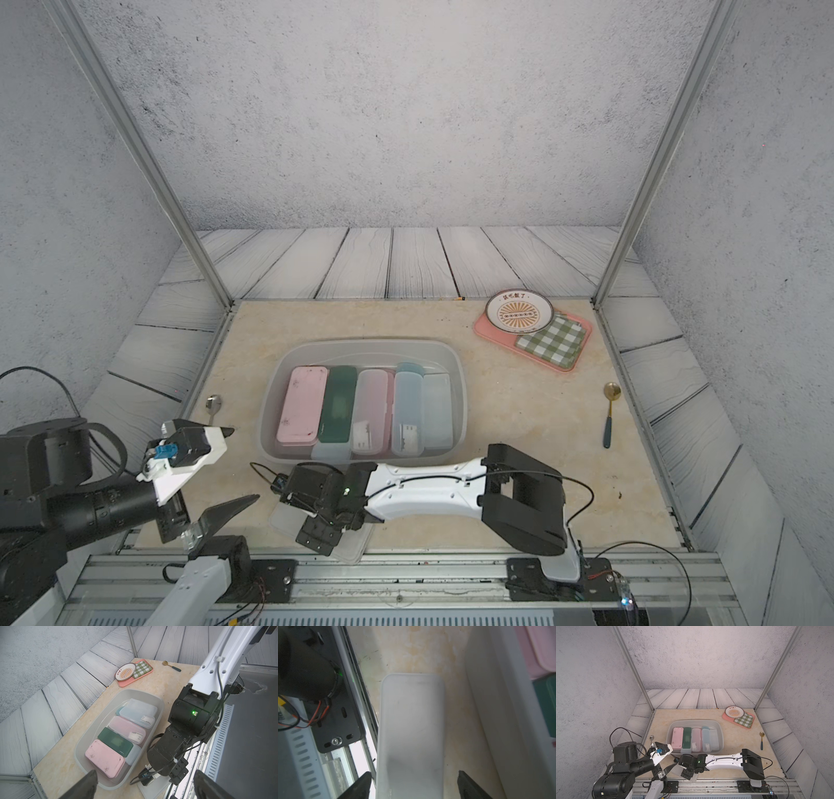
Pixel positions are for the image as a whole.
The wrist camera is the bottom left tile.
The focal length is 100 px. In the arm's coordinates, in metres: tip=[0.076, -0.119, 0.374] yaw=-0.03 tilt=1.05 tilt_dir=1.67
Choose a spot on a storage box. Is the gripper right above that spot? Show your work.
Storage box: at (159, 701)
Where the gripper would land: (161, 780)
Offset right in the image ~ 0.030 m, after correcting for the viewing angle (in raw pixels, the point is left of the landing spot)
Offset up in the image ~ 0.333 m
Image right, in the arm's axes = (cos(yaw), sin(yaw)) = (cos(-0.03), sin(-0.03)) = (1.000, -0.030)
Image up, in the arm's axes = (-sin(yaw), cos(yaw)) = (0.030, 1.000)
Move = offset right * image right + offset up * image up = 0.030 * (1.000, -0.030) + 0.333 * (0.030, 1.000) = (0.040, 0.332) m
Target = tip + move = (0.076, -0.119) + (0.040, 0.332) = (0.116, 0.213) m
Distance to move = sqrt(0.040**2 + 0.332**2) = 0.334 m
Lined up (within 0.02 m)? 0.334 >= 0.02, so no
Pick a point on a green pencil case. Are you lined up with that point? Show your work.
Green pencil case: at (116, 742)
Where the gripper would land: (161, 780)
Offset right in the image ~ -0.197 m
Offset up in the image ~ 0.143 m
Image right, in the arm's axes = (cos(yaw), sin(yaw)) = (cos(-0.03), sin(-0.03)) = (1.000, -0.030)
Image up, in the arm's axes = (-sin(yaw), cos(yaw)) = (0.030, 1.000)
Move = offset right * image right + offset up * image up = -0.197 * (1.000, -0.030) + 0.143 * (0.030, 1.000) = (-0.193, 0.149) m
Target = tip + move = (0.076, -0.119) + (-0.193, 0.149) = (-0.117, 0.030) m
Distance to move = sqrt((-0.193)**2 + 0.149**2) = 0.244 m
Lined up (within 0.02 m)? 0.244 >= 0.02, so no
